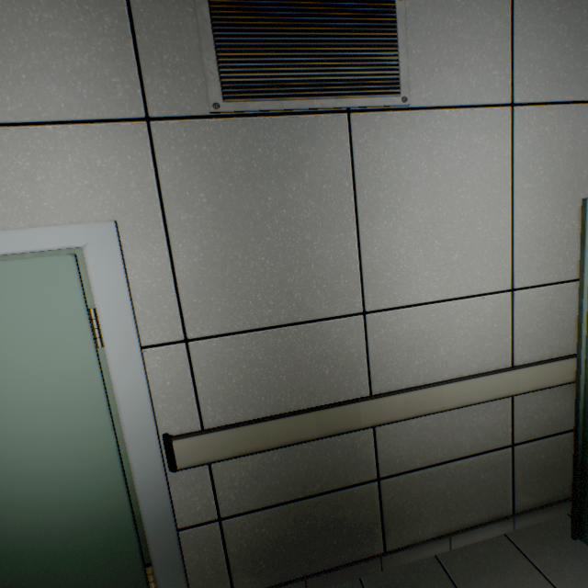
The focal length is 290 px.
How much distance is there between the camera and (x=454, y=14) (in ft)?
4.76

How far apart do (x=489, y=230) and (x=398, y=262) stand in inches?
22.4

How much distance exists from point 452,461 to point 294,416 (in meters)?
1.08

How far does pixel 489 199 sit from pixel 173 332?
1807mm

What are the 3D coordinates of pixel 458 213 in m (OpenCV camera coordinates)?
(0.89, -0.44, 1.59)

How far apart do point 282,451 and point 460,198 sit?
167 centimetres

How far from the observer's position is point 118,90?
1.24m

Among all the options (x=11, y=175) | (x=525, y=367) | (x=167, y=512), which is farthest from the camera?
(x=525, y=367)

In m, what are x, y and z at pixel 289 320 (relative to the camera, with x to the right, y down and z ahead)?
(-0.02, 0.13, 1.50)

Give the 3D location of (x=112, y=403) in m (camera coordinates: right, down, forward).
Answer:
(-0.86, 0.52, 1.40)

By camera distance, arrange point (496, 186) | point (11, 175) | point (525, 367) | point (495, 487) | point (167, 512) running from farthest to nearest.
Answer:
point (495, 487) → point (525, 367) → point (496, 186) → point (167, 512) → point (11, 175)

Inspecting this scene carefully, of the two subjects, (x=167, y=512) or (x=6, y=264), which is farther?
(x=167, y=512)

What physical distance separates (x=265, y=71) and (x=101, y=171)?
2.79 ft

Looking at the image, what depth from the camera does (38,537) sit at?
141 cm

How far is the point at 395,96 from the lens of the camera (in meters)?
1.44

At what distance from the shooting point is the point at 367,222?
1.51 metres

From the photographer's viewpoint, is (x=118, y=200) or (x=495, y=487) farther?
(x=495, y=487)

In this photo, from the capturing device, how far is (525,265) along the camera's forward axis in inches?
67.4

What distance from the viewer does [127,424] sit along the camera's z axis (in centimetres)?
140

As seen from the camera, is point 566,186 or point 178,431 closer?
point 178,431

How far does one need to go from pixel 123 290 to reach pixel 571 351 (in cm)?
260

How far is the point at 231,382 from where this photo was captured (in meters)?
1.49

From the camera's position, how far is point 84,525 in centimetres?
144
